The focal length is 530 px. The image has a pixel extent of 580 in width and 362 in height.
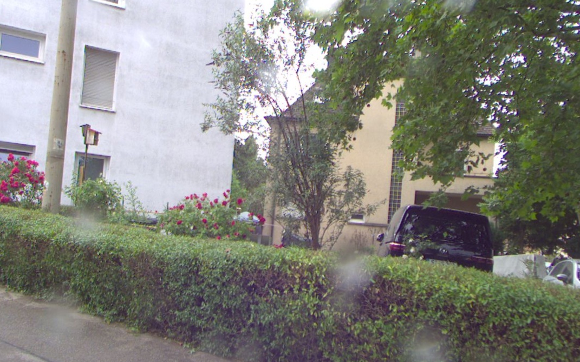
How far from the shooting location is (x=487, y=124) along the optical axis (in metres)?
8.32

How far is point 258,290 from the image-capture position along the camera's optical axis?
4904mm

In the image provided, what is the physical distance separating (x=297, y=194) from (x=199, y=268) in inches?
81.8

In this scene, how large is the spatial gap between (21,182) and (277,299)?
6.84 meters

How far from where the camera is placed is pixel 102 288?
588 centimetres

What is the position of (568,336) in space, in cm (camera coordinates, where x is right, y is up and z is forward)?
(176, -96, 347)

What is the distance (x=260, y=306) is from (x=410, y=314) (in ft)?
5.04

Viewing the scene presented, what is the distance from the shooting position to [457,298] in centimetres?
378

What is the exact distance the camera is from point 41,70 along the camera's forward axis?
526 inches

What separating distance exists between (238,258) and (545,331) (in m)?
2.52

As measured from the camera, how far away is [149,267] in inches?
213

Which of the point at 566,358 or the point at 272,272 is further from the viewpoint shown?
the point at 272,272

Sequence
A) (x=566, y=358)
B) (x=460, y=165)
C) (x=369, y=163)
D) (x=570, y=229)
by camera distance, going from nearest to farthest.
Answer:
(x=566, y=358) → (x=460, y=165) → (x=570, y=229) → (x=369, y=163)

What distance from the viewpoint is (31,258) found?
660cm

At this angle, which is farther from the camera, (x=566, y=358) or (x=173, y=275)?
(x=173, y=275)

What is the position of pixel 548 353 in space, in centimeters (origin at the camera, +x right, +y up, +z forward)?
(163, -106, 346)

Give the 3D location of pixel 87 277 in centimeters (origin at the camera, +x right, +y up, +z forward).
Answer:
(-236, -107, 599)

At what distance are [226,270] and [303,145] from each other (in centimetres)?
259

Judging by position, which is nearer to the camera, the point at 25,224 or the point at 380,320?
the point at 380,320

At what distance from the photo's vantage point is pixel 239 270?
4787 mm

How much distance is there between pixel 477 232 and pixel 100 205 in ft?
22.0

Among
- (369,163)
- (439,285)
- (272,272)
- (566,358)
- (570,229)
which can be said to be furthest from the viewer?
(369,163)

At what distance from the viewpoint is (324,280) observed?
4.34m
